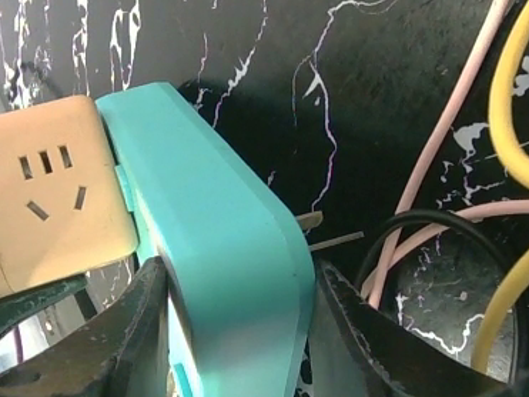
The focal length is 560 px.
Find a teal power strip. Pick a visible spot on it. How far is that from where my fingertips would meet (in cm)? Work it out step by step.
Where the fingertips would meet: at (244, 267), depth: about 14.9 cm
Teal power strip: at (231, 242), depth: about 12.3 cm
Forward = object depth - fingertip depth = 12.3 - 14.9 = -2.6 cm
Right of the fingertips: about -0.2 cm
Down from the fingertips: about -0.9 cm
Straight-line distance = sqrt(forward^2 + right^2 + down^2) = sqrt((-2.6)^2 + (-0.2)^2 + (-0.9)^2) = 2.8 cm
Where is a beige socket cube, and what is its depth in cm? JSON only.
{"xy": [27, 213], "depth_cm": 17.6}
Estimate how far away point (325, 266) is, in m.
0.133
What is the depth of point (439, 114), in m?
0.134
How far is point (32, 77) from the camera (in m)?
0.388
